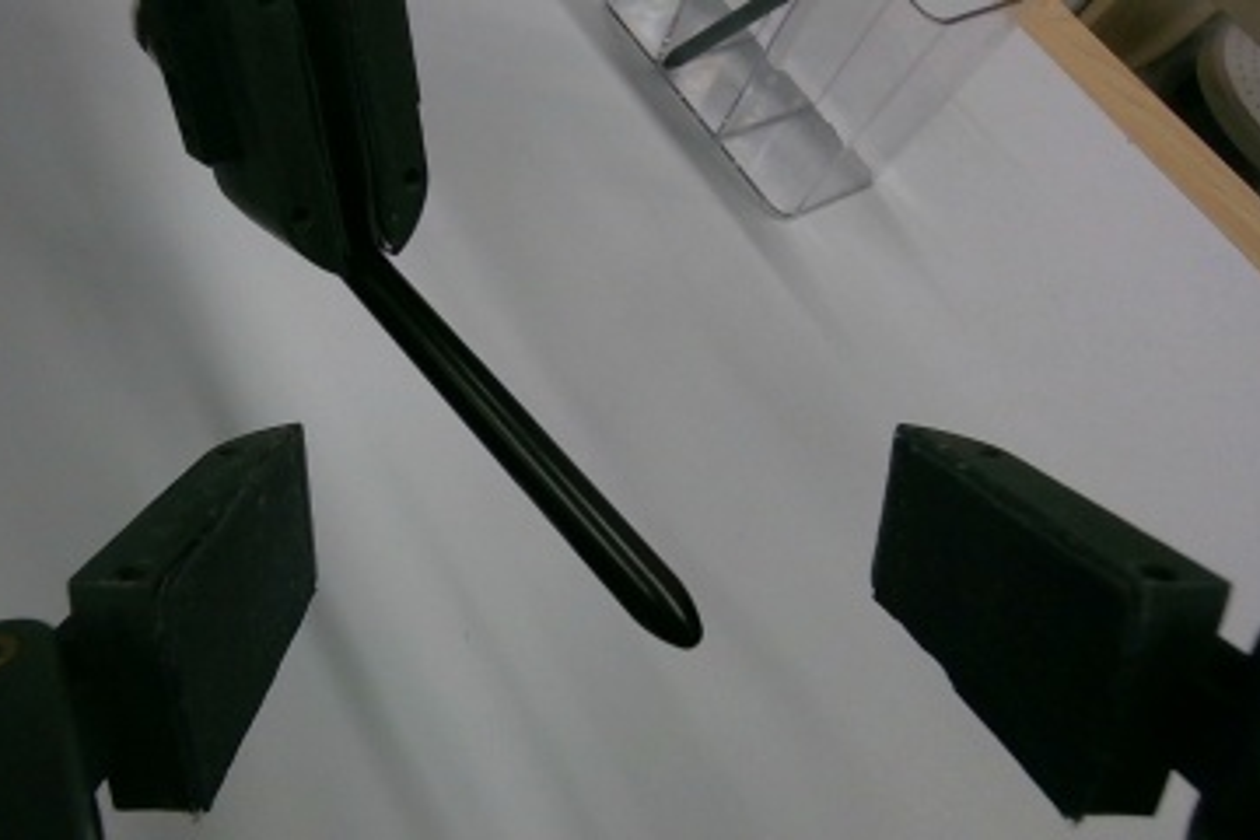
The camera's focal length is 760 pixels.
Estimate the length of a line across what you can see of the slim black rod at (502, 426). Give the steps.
True size ~ 7.2 cm
Edge pixels: (353, 258), (695, 643)
Size in pixels = sqrt((695 - 353)**2 + (643 - 258)**2) = 515 px
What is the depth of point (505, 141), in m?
0.272
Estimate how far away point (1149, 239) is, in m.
0.331
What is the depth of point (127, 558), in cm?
6.6
